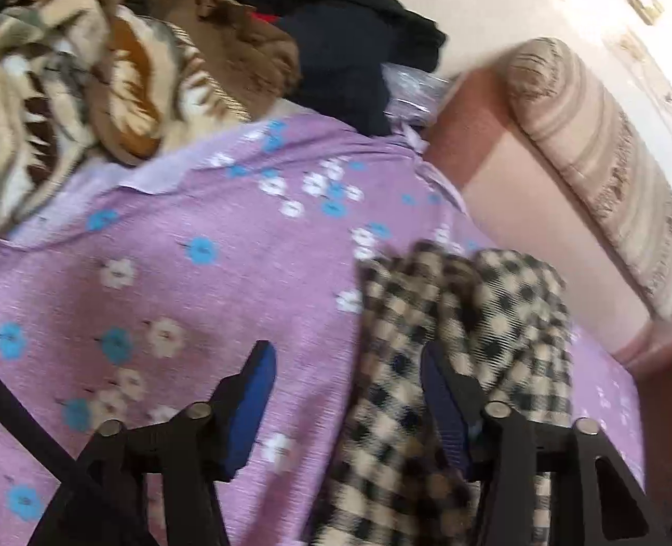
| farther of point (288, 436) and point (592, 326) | point (592, 326) |
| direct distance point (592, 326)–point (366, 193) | 61.7 centimetres |
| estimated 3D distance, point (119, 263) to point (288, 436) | 15.6 centimetres |
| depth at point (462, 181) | 49.1 centimetres |
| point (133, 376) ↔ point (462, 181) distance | 51.9 centimetres |
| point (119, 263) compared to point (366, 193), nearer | point (119, 263) |
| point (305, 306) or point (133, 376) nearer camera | point (133, 376) |
